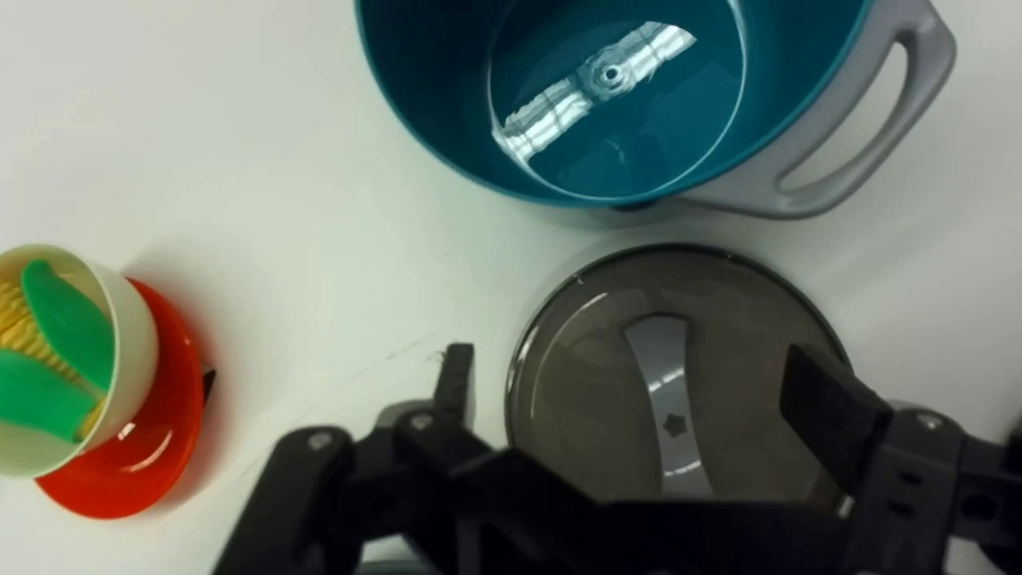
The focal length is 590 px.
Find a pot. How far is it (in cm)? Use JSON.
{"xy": [430, 96], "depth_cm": 16.9}
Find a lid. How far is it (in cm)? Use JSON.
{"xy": [739, 384], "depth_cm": 18.8}
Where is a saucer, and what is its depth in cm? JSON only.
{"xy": [164, 448], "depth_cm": 22.3}
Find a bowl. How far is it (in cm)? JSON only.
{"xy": [133, 350], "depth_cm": 20.0}
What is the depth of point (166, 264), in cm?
23.9
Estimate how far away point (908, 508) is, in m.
0.084
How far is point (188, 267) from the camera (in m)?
0.237
